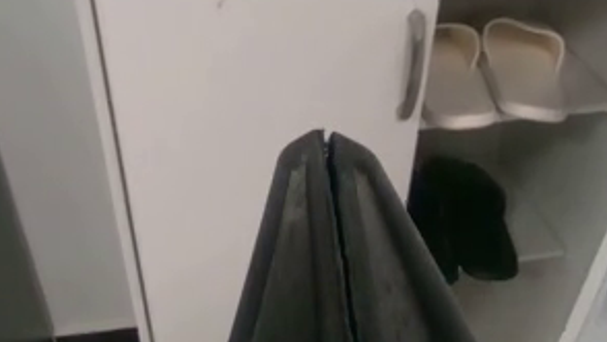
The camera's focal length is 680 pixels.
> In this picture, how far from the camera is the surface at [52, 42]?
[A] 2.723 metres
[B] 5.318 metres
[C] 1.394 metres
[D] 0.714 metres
D
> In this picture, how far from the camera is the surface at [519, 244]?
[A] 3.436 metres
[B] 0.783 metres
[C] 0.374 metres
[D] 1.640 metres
B
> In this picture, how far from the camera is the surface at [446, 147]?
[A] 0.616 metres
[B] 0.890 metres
B
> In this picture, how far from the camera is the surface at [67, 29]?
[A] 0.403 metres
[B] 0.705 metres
B
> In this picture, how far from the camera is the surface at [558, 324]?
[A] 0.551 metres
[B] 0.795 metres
B
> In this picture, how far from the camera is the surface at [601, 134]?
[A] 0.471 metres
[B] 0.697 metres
B
